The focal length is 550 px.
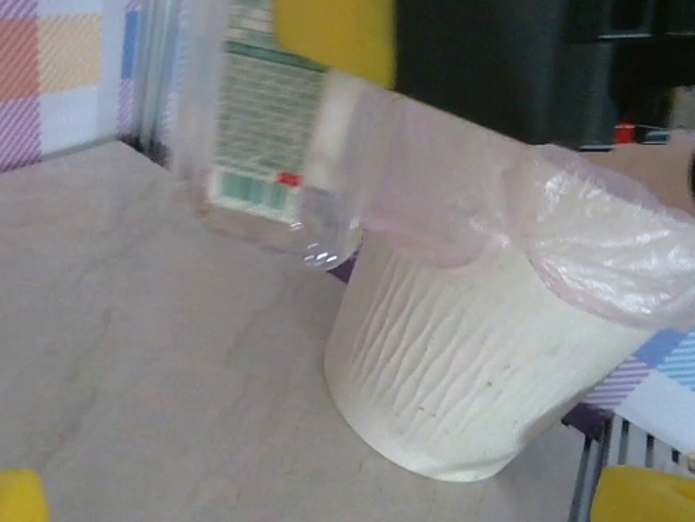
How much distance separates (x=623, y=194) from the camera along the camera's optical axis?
0.30 metres

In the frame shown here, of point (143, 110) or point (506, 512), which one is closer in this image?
point (506, 512)

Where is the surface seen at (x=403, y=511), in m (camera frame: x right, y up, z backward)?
(0.047, -0.207, -0.444)

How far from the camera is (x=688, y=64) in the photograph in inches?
4.75

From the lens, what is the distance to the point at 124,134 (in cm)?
78.3

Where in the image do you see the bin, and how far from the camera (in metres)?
(462,373), 0.400 metres

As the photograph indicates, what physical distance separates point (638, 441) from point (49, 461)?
0.60m

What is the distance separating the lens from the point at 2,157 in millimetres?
618

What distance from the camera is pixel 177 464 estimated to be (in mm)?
407

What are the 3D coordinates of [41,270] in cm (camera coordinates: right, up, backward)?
(-30.1, -0.9, -51.6)

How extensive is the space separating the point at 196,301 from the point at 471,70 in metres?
0.48

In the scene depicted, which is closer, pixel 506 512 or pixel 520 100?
pixel 520 100

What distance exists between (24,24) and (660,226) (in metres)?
0.62

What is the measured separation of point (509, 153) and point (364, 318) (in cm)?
19.3

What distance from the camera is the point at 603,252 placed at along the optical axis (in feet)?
1.03

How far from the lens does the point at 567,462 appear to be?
55.7 cm

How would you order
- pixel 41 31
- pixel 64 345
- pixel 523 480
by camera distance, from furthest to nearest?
pixel 41 31 → pixel 523 480 → pixel 64 345

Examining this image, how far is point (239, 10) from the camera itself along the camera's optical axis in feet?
0.45
